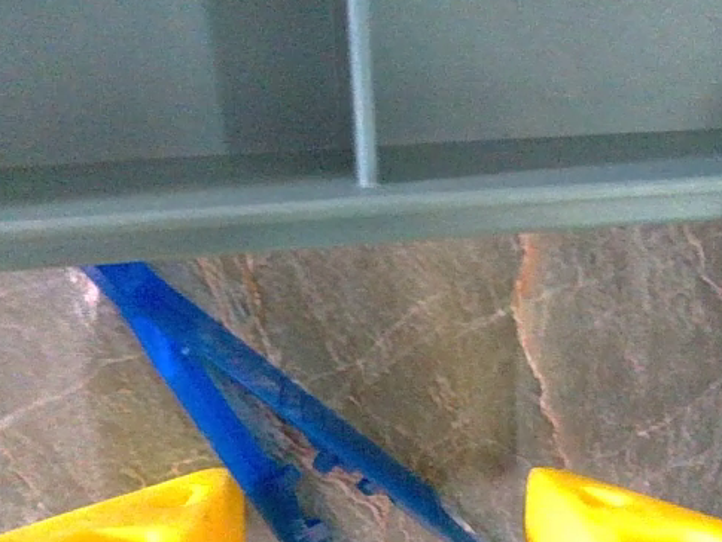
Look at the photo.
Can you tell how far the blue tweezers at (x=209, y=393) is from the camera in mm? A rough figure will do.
Estimated at 82 millimetres.
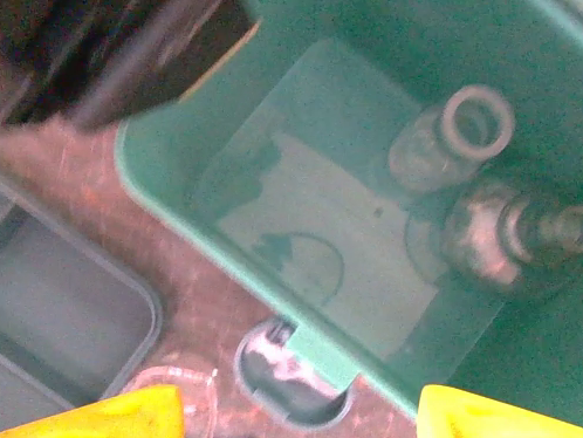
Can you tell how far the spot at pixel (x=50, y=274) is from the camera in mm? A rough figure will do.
Estimated at 274 millimetres.
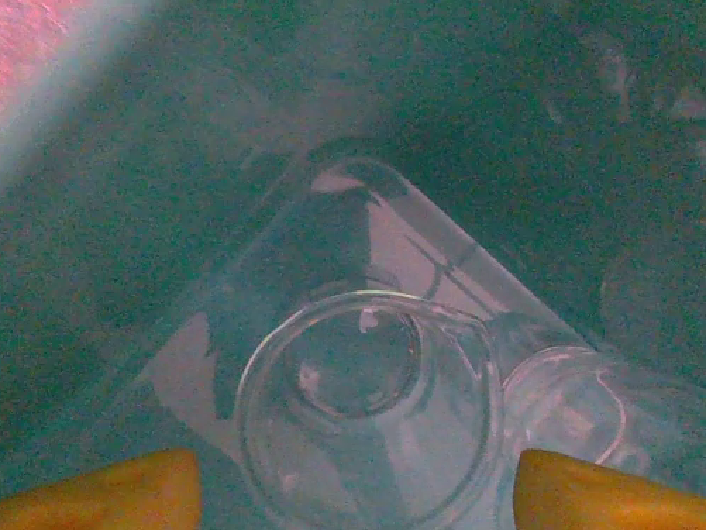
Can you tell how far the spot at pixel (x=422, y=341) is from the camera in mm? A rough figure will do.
Estimated at 160 millimetres.
